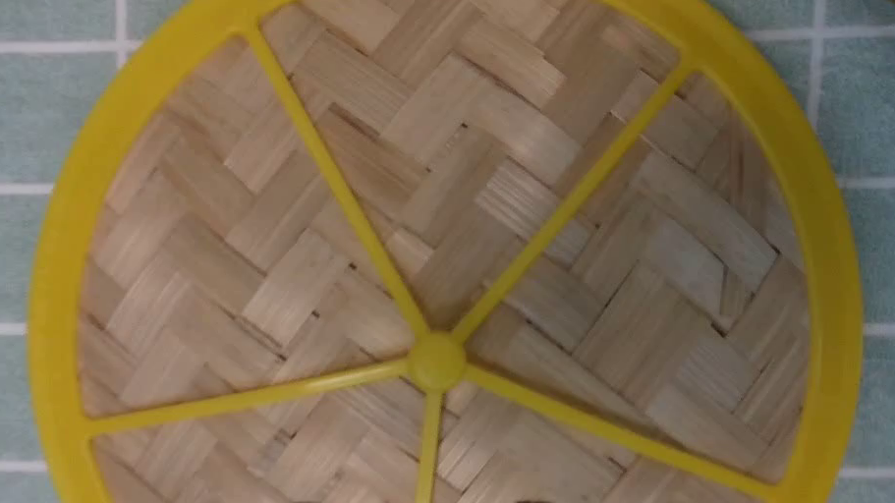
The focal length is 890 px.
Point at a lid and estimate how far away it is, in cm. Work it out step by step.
Location: (448, 278)
Edges: (28, 337), (862, 337)
Apparent size = 862 - 28 = 834 px
Actual size ≈ 21.5 cm
Distance from the camera = focal length · actual size / apparent size = 890 · 21.5 / 834 = 22.9 cm
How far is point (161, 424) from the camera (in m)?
0.228
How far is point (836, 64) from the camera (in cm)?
23.7
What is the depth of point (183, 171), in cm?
22.5
